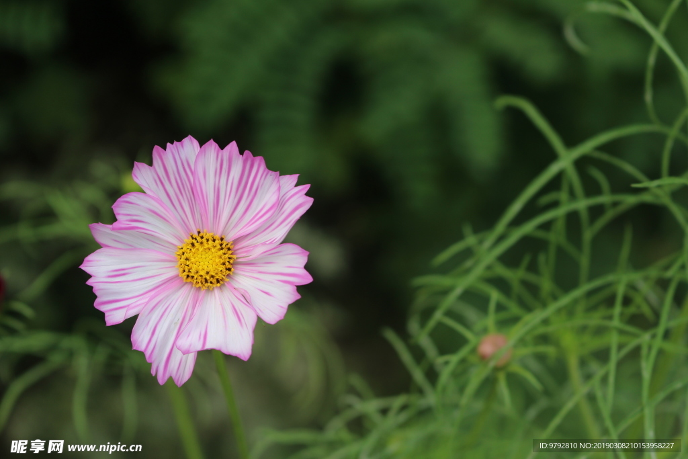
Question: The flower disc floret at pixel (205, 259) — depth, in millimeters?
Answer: 240 millimeters

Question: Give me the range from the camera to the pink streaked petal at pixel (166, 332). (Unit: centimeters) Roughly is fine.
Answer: 23 centimeters

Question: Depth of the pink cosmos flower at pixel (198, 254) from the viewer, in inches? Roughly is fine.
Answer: 9 inches

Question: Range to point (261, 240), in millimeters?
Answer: 244 millimeters

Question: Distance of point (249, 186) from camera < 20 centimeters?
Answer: no

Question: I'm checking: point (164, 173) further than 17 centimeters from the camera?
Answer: yes

